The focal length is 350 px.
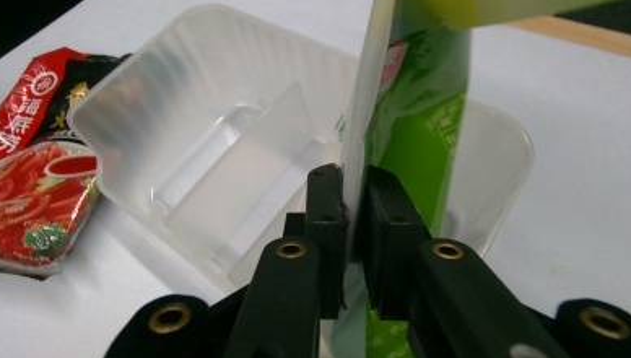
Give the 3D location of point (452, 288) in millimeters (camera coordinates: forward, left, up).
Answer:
(60, -24, -19)

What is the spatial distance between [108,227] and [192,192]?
11.8 cm

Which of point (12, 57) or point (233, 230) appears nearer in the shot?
point (233, 230)

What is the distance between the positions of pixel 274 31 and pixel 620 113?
26.0 centimetres

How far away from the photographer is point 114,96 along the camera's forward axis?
0.742ft

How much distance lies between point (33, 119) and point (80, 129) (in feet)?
0.487

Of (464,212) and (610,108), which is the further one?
(610,108)

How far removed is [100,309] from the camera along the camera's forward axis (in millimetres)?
242

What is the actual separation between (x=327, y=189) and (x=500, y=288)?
0.046 metres

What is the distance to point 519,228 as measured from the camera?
0.753 feet

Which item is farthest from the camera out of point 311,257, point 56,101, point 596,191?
point 56,101

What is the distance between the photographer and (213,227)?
23.4 centimetres

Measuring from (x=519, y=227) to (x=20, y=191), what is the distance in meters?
0.353

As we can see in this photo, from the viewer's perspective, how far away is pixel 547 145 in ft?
0.839

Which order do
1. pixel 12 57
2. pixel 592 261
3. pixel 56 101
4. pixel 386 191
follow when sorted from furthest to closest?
pixel 12 57, pixel 56 101, pixel 592 261, pixel 386 191

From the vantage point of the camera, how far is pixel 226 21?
244mm

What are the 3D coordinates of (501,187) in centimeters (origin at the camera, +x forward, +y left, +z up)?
(17.5, -9.3, -0.4)

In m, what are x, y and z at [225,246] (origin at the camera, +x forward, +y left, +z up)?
(0.249, 0.063, -0.048)

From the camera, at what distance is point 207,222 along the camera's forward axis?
227mm

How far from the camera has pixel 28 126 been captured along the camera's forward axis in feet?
1.035

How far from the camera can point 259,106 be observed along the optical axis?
302 mm

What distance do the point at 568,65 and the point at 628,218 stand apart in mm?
137

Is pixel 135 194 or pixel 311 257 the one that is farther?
pixel 135 194
